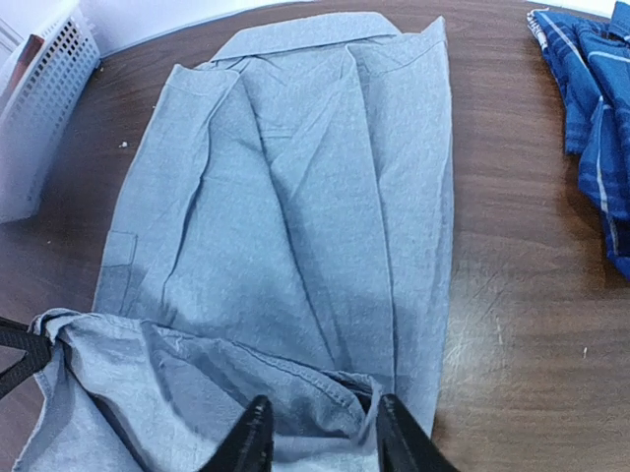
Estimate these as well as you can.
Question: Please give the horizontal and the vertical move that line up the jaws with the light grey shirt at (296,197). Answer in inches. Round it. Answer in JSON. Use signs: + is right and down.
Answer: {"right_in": -1, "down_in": -1}

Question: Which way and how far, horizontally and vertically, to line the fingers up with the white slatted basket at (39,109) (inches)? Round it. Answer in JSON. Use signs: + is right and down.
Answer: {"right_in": -13, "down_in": -4}

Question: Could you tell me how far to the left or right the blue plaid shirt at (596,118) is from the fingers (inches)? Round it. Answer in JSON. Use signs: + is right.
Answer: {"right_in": 6}

